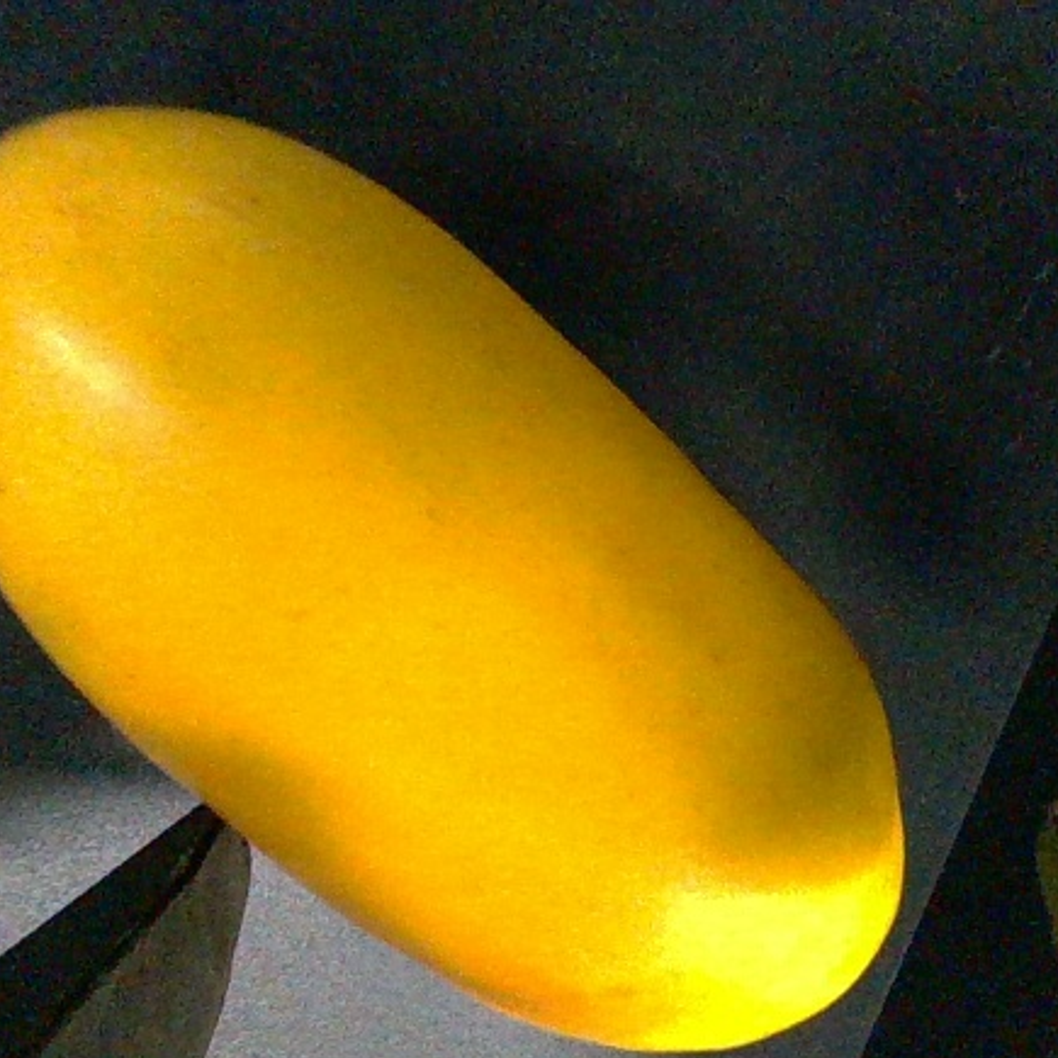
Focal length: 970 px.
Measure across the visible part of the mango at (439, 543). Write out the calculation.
Physical span: about 5.1 cm
Endpoints: (204, 796), (599, 373)
Span in pixels = sqrt((599 - 204)^2 + (796 - 373)^2) = 579 px
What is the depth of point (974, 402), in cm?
14.7
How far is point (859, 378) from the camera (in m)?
0.139
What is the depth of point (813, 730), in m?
0.085
